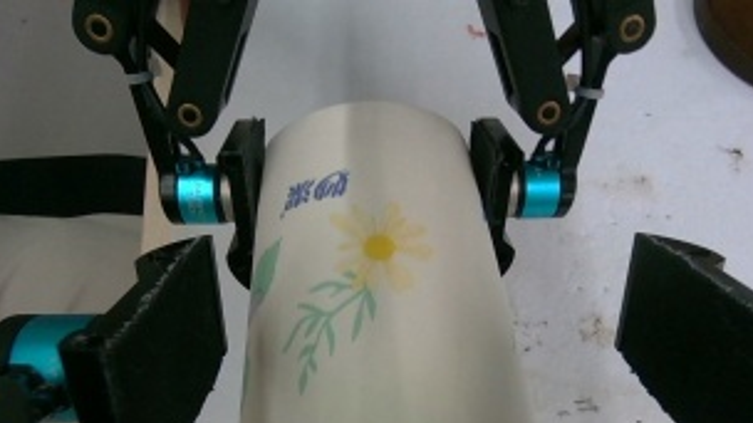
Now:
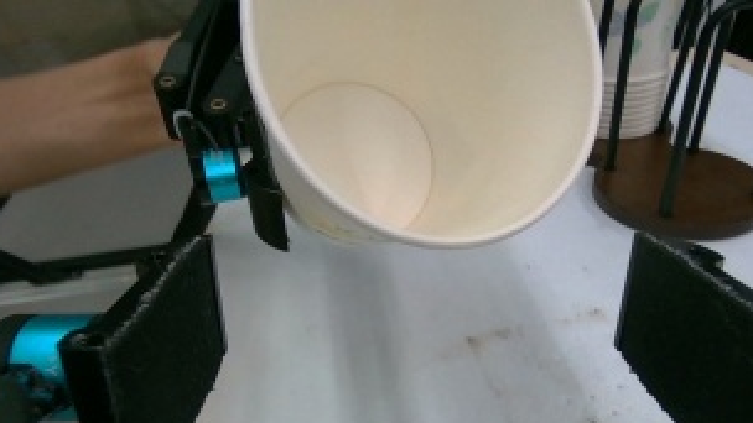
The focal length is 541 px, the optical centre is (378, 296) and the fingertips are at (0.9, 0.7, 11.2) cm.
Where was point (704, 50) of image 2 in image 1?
out of view
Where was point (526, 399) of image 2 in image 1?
[536, 278]
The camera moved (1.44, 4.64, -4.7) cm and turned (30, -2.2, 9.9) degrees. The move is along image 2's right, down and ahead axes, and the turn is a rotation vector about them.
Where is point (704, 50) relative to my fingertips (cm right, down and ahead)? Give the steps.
Same point in image 1: out of view, so can't triangulate
Depth ≈ 27.4 cm
Right of the camera ≈ 16.7 cm
Down from the camera ≈ -12.6 cm
From the fingertips = (right, down, depth) − fingertips = (16.7, -12.6, 27.4) − (0.9, 0.7, 11.2) = (15.8, -13.3, 16.2) cm
If I closed now, would that point be between the fingertips? no
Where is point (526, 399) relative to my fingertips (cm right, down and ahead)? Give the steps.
Same point in image 1: (536, 278)
Lens distortion: small
With the camera's turn undone = (536, 278) rotated by (-30, 2.2, -9.9) degrees = (600, 550)
Shift in y = 550 − 399 = 151 px
Pixels from centre = 550 − 296 = 254 px
Depth = (focal length × move down − pixels from centre × move ahead) ÷ shift = (541 × 4.64 − 254 × (-4.7)) ÷ 151 = (2510.24 − (-1193.8)) ÷ 151 = 3704.04 ÷ 151 = 24.5 cm
Right of the camera = (x − centre x) × depth ÷ focal length = (526 − 378) × 24.5 ÷ 541 = 6.7 cm
Down from the camera = (y − centre y) × depth ÷ focal length = (399 − 296) × 24.5 ÷ 541 = 4.7 cm
From the fingertips = (right, down, depth) − fingertips = (6.7, 4.7, 24.5) − (0.9, 0.7, 11.2) = (5.8, 4.0, 13.3) cm
If I closed now, would that point be between the fingertips? no
